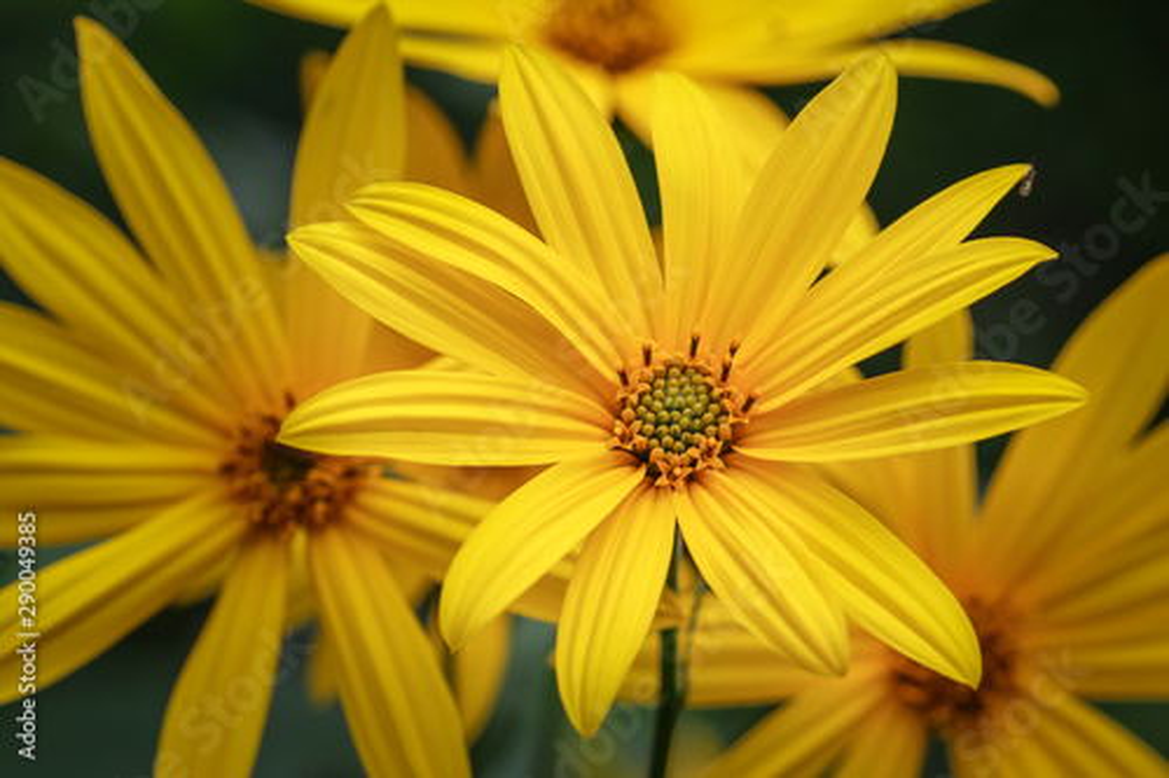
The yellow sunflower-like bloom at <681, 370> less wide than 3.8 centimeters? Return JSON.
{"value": false}
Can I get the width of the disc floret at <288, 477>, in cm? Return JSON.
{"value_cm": 1.4}
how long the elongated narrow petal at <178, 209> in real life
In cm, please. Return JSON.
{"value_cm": 4.5}
